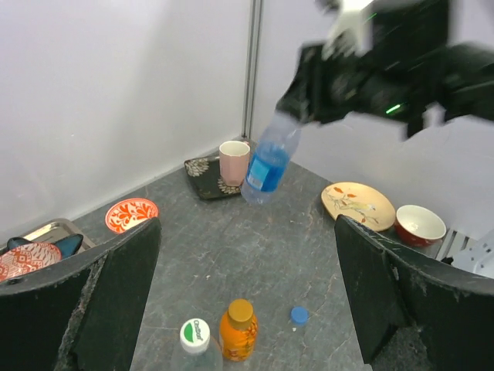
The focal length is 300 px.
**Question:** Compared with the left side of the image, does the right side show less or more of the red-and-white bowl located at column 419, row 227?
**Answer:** more

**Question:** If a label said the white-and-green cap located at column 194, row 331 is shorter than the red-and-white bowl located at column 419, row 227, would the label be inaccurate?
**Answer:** no

